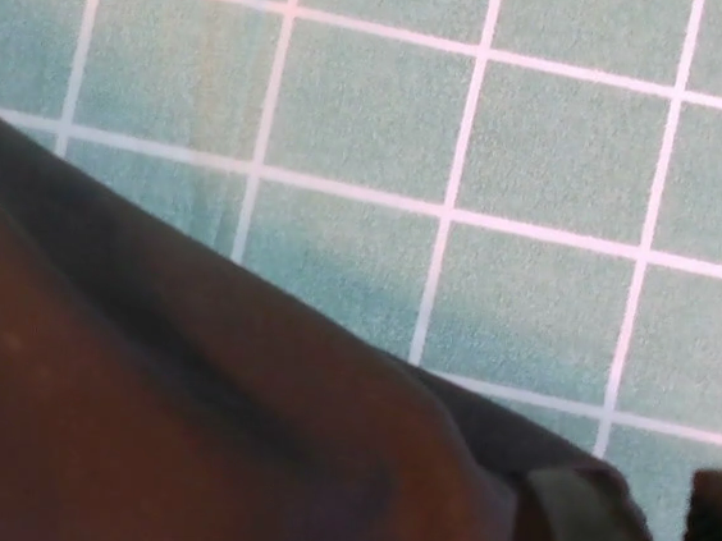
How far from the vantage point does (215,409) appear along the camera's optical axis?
25.9cm

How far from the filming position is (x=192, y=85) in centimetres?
27.7

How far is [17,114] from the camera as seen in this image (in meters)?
0.271

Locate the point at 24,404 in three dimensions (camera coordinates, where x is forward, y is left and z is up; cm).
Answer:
(25.4, 7.5, -3.0)

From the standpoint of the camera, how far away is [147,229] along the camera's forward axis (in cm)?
26.0

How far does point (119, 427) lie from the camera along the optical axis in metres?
0.254

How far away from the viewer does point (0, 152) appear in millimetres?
258

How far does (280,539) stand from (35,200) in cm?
9.5

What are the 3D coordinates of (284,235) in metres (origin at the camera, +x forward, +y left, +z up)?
(0.279, 0.018, 0.008)

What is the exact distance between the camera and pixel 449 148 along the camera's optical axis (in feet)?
0.933

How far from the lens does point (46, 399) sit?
0.830 feet

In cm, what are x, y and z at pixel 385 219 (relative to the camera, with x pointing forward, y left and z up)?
(28.2, -0.6, 1.2)

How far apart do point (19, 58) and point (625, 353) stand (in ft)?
0.534

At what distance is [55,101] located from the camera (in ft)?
0.895

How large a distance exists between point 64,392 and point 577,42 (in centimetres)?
14.8

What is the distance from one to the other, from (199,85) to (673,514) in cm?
15.5

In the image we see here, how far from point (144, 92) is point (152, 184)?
0.022m

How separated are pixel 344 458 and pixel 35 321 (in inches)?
2.98
